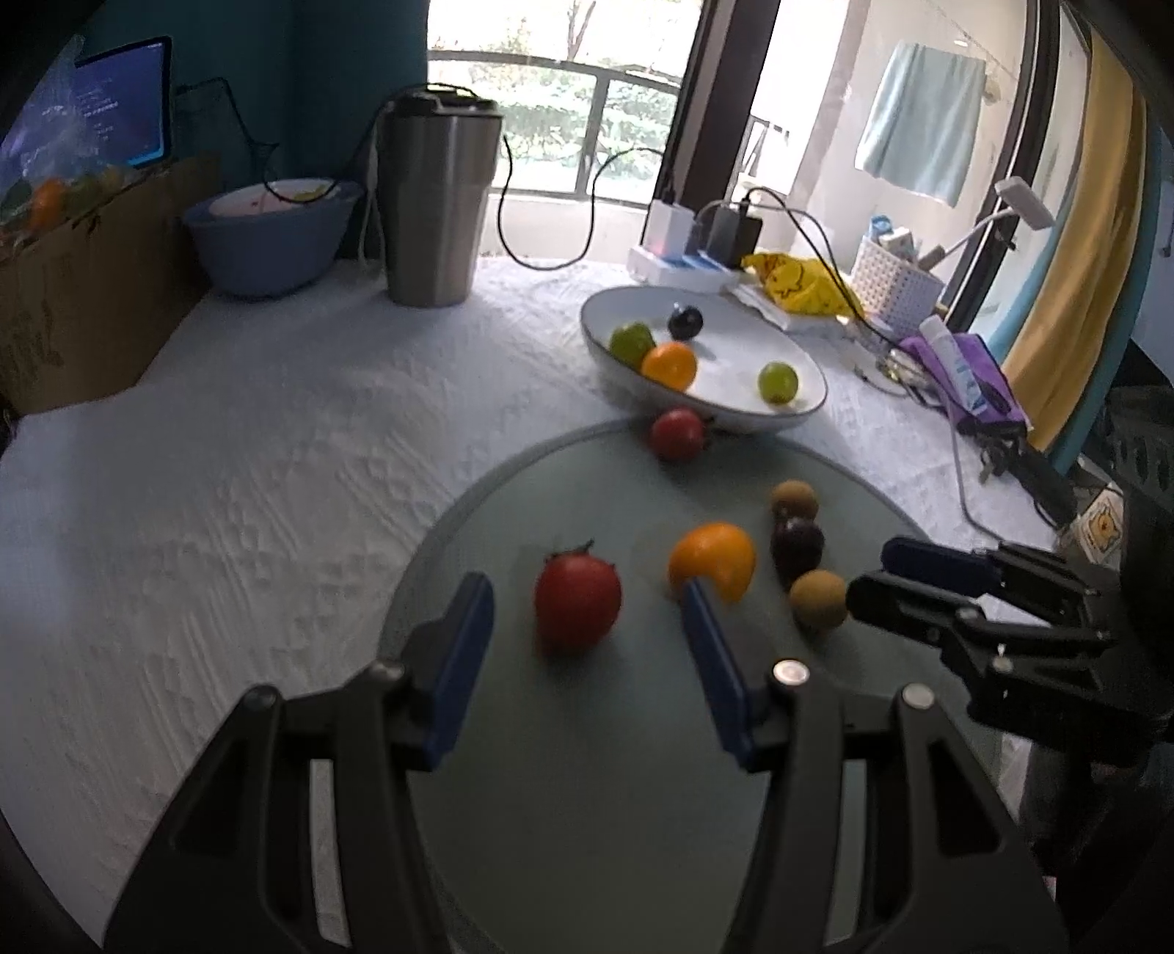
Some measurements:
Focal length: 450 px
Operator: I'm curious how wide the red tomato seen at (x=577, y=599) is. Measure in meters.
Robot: Roughly 0.03 meters
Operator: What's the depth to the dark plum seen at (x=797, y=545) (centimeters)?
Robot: Roughly 18 centimeters
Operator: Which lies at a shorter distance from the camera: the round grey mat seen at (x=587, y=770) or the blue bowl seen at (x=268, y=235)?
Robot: The round grey mat
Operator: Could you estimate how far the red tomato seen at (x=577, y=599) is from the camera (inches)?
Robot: Roughly 5 inches
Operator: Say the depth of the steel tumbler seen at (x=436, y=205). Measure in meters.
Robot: Roughly 0.25 meters
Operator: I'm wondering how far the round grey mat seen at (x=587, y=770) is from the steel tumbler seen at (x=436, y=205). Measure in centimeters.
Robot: Roughly 32 centimeters
